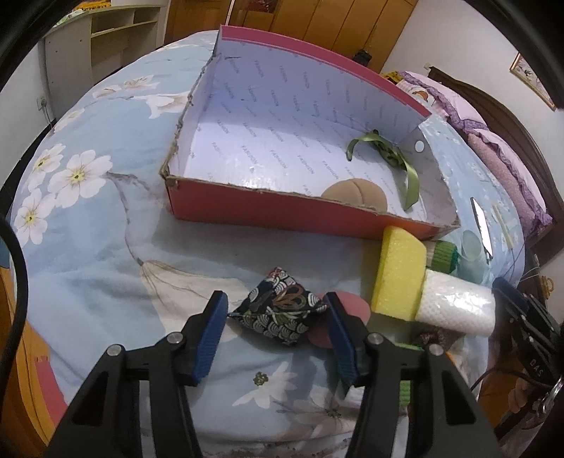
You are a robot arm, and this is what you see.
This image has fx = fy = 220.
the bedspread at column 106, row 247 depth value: 0.113 meters
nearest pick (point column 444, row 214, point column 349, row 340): point column 349, row 340
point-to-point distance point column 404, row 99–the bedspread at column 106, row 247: 0.336 meters
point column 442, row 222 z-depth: 0.195 meters
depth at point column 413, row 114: 0.204 meters
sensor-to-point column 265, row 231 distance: 0.155 meters
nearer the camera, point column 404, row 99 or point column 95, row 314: point column 95, row 314
